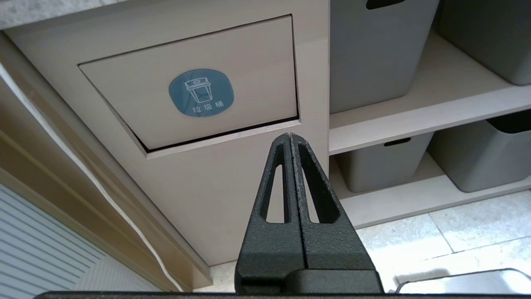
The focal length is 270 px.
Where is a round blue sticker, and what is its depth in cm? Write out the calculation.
Position in the image: (201, 94)
Edges: (171, 99), (231, 87)
Apparent size = √((231 − 171)² + (99 − 87)²) = 61 px
True size ≈ 10.1 cm
Depth = focal length × true size ÷ apparent size = 270 × 10.1 ÷ 61 = 44.7 cm
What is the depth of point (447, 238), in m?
0.88
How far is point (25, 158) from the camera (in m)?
0.42
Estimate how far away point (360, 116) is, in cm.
67.4
